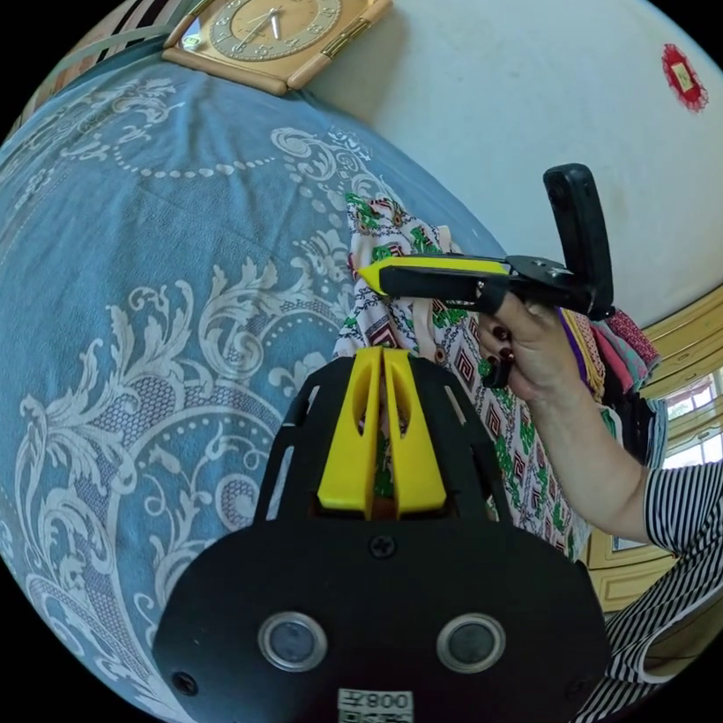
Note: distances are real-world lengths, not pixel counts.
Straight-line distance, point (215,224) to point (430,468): 28.6 cm.
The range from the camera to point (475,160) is 63.7 cm.
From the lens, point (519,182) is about 66.6 cm away.
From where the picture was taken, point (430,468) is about 6.9 cm away.
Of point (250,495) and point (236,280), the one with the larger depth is point (236,280).
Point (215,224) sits 21.2 cm from the camera.
